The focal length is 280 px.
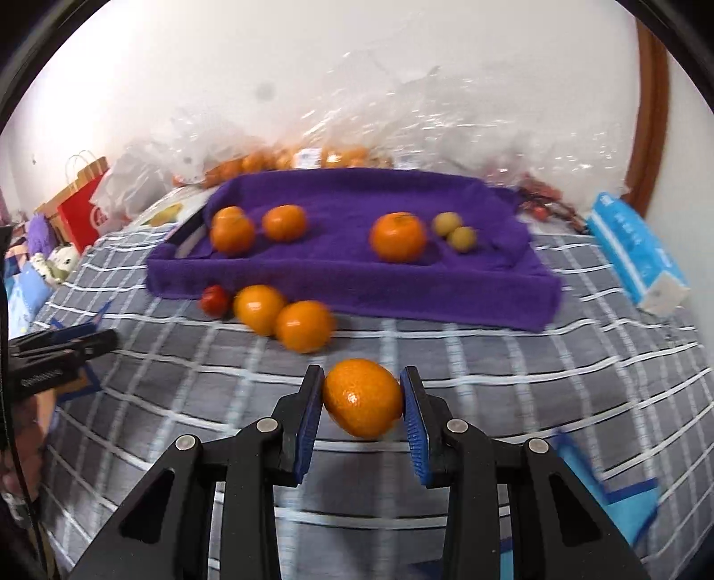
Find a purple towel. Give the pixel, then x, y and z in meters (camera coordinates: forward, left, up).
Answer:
(348,263), at (0.171, 0.009, 0.026)

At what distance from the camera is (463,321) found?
17.8cm

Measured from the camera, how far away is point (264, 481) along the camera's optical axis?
5.5cm

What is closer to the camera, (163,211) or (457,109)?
(457,109)

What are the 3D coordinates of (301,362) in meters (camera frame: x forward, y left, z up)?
(0.162, 0.037, -0.035)

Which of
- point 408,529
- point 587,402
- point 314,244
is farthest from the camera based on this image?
point 314,244

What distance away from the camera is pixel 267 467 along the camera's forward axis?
63 millimetres

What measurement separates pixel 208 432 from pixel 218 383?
33 millimetres

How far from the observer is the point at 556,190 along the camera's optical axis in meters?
0.315

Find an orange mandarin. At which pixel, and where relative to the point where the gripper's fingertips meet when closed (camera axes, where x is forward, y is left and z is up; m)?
[362,398], offset (-0.031, 0.001, 0.001)

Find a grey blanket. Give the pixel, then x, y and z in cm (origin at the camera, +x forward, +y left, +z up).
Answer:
(513, 370), at (15.0, -9.5, -4.2)

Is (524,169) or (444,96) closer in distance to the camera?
(444,96)

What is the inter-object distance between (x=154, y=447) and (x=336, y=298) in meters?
0.154

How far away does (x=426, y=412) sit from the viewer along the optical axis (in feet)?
0.278

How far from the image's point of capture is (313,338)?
0.156 meters

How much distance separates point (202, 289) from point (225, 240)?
54 millimetres

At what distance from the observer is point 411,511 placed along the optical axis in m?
0.096

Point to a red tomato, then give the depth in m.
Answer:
(214, 300), 0.178 m

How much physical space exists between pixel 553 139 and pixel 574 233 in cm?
21.7

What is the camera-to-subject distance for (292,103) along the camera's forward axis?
40.8 cm

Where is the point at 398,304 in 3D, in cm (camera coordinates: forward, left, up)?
(18.0, -2.3, 0.0)
